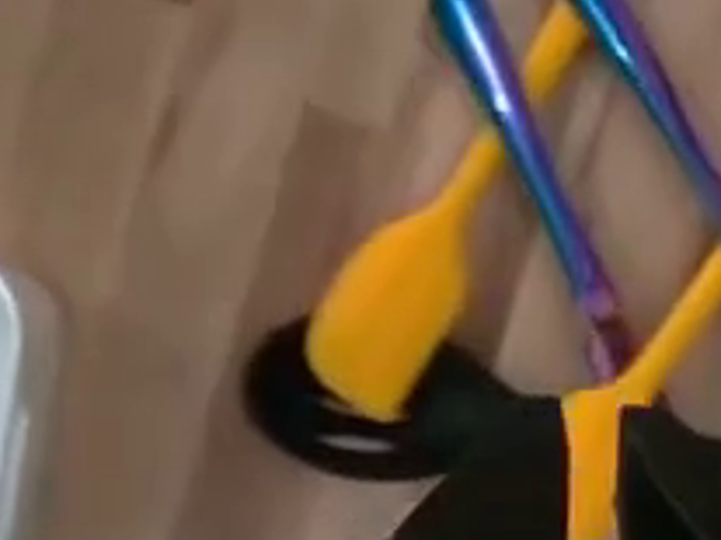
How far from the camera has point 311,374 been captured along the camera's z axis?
0.37m

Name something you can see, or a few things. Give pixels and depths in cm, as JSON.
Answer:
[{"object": "yellow spatula", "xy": [423, 249], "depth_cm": 36.9}]

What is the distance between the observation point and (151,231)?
384 millimetres

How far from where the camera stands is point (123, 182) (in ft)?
1.26

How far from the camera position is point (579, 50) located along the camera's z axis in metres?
0.38

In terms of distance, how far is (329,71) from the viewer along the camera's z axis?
38.4 cm

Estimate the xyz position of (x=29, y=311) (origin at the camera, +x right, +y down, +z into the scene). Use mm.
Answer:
(-97, 12, 347)

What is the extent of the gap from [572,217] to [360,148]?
0.248ft

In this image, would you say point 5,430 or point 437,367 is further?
point 437,367

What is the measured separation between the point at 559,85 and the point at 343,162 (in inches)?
3.10

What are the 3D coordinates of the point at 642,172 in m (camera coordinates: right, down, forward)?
(0.098, -0.034, 0.384)

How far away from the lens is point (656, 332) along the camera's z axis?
1.200 ft

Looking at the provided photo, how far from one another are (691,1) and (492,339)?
5.39 inches

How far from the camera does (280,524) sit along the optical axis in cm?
38.3

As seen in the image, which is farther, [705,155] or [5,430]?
[705,155]

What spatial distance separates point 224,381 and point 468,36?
5.51 inches

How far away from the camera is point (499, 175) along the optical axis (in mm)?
382

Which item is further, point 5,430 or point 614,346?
point 614,346
